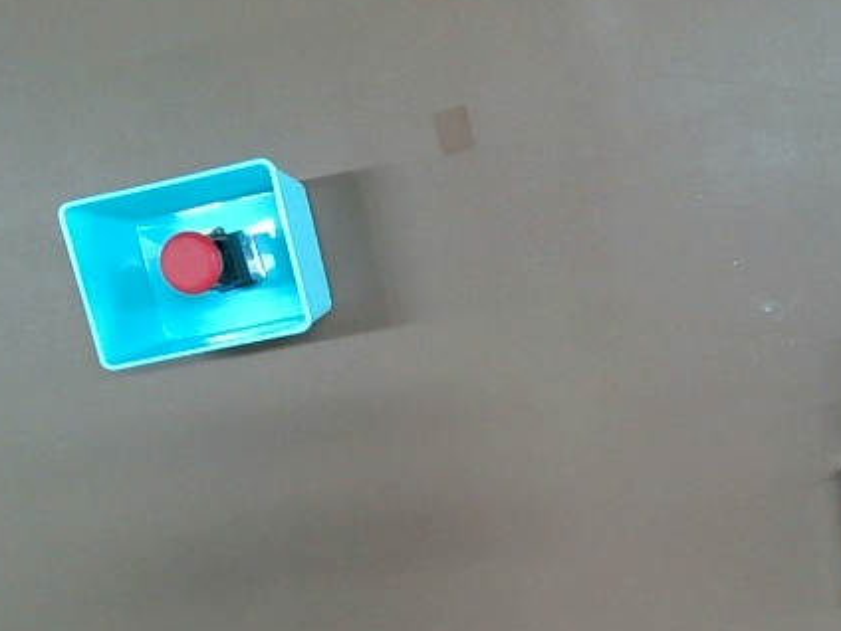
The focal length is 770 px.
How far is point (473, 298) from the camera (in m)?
0.545
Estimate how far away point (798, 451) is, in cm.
54.7
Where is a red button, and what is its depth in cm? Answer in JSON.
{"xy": [191, 266], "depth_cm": 48.2}
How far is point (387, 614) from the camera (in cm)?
59.4
